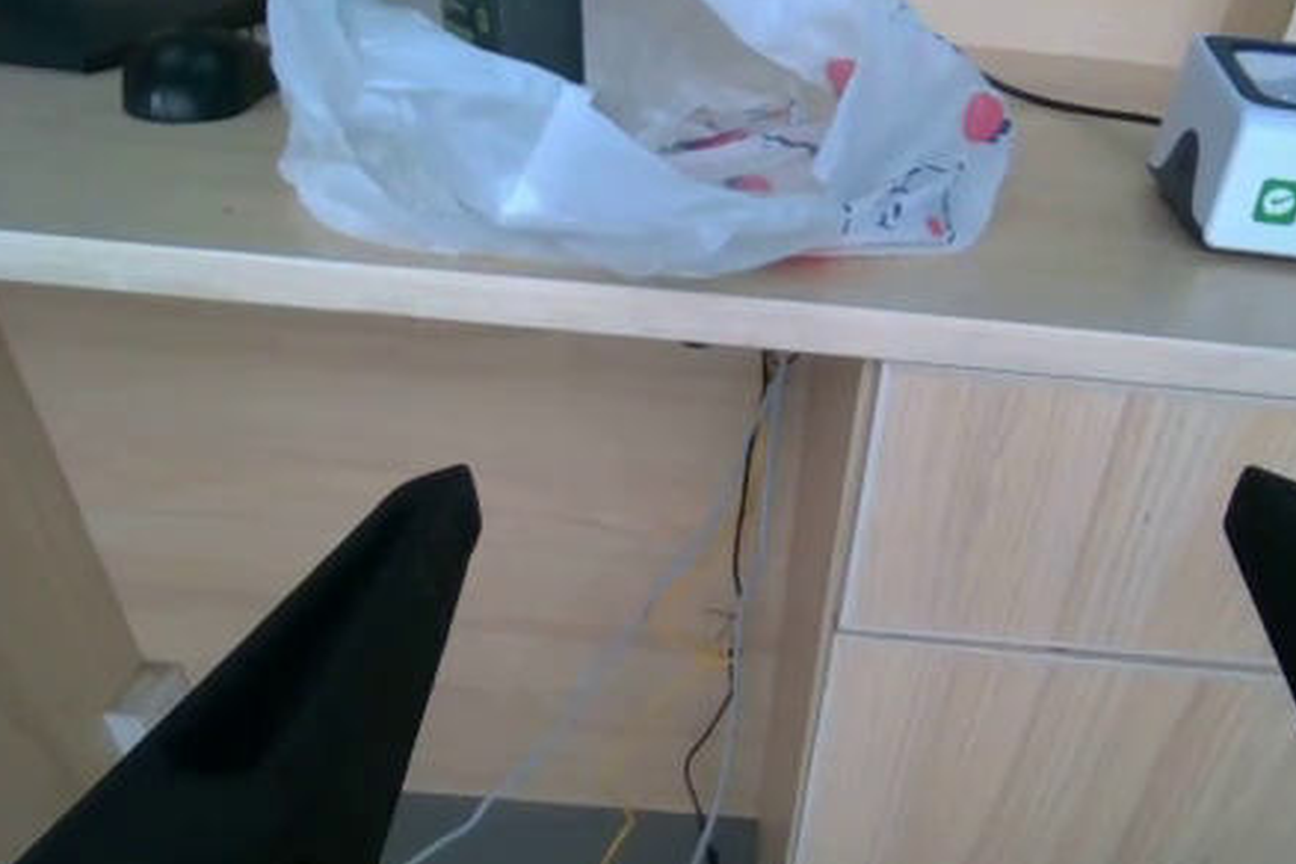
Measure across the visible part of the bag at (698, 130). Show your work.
Real span ≈ 28.7 cm
Edge pixels: (291, 130), (1010, 130)
Apparent span = 1010 − 291 = 719 px
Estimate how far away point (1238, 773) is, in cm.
48.4
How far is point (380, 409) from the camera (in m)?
0.869
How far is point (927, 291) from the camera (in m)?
0.342
